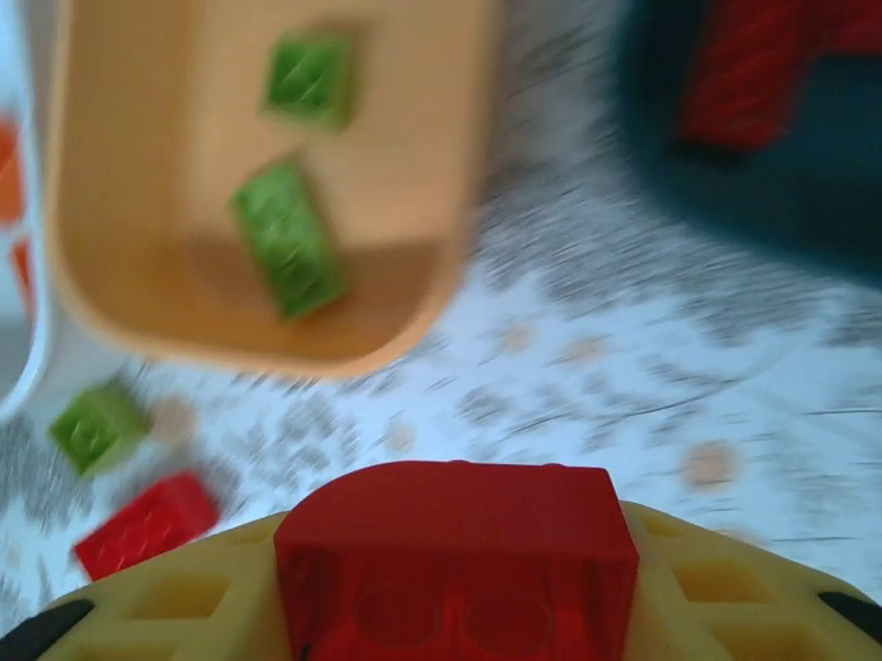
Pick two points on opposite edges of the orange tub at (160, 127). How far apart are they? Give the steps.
Real span ≈ 16.7 cm
Edge pixels: (48, 187), (477, 187)
Apparent span = 477 − 48 = 429 px
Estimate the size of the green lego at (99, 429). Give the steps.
Real span ≈ 3.6 cm
Edge pixels: (74, 400), (123, 457)
Apparent span = √((123 − 74)² + (457 − 400)²) = 75 px
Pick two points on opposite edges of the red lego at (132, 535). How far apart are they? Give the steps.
Real span ≈ 6.7 cm
Edge pixels: (83, 564), (207, 492)
Apparent span = √((207 − 83)² + (564 − 492)²) = 143 px
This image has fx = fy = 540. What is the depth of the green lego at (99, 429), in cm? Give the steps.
Depth = focal length × real span / apparent span = 540 × 3.6 / 75 = 25.9 cm
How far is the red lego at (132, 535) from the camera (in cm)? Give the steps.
Depth = focal length × real span / apparent span = 540 × 6.7 / 143 = 25.3 cm
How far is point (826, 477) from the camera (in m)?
0.205
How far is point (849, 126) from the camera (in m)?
0.197
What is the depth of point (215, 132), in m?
0.254
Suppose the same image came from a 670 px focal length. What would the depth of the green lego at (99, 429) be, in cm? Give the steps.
Depth = focal length × real span / apparent span = 670 × 3.6 / 75 = 32.2 cm
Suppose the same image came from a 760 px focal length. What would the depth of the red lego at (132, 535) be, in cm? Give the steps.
Depth = focal length × real span / apparent span = 760 × 6.7 / 143 = 35.6 cm
